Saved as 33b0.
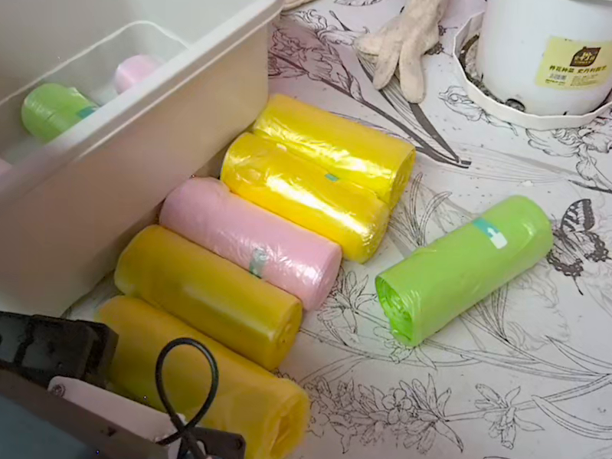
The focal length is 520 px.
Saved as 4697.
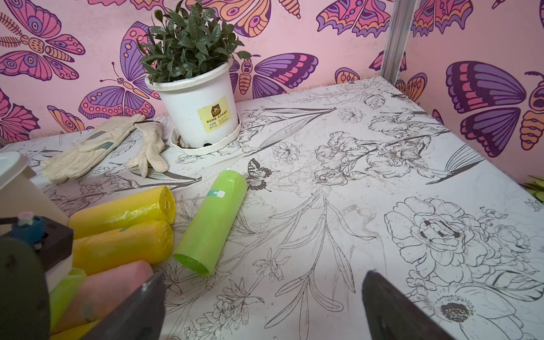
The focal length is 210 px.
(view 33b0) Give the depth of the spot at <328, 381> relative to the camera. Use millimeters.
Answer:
358
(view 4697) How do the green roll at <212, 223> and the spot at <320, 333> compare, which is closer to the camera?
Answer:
spot at <320, 333>
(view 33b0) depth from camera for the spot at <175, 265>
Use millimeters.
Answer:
354
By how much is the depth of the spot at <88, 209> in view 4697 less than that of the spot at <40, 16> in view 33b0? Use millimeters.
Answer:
151
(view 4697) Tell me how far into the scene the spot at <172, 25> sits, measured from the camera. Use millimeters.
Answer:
318
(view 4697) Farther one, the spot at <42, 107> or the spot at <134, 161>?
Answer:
spot at <42, 107>
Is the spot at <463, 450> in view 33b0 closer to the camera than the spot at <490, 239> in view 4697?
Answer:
no
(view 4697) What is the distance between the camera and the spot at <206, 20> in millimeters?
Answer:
322
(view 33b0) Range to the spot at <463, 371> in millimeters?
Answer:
357
